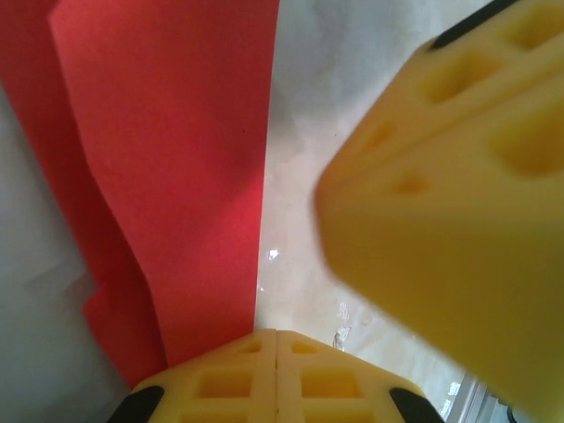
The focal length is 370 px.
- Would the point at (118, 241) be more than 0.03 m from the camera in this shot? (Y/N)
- Y
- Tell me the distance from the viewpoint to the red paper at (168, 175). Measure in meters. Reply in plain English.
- The red paper at (168, 175) sits 0.070 m from the camera.
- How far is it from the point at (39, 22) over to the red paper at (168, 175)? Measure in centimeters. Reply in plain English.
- The Euclidean distance from the point at (39, 22) to the red paper at (168, 175) measures 3.0 cm.
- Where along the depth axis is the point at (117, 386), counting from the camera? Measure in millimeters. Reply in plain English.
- The z-distance from the camera to the point at (117, 386) is 68 mm.
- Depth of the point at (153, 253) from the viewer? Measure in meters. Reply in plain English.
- The point at (153, 253) sits 0.069 m from the camera.
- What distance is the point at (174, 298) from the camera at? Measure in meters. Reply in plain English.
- The z-distance from the camera to the point at (174, 298) is 0.073 m.
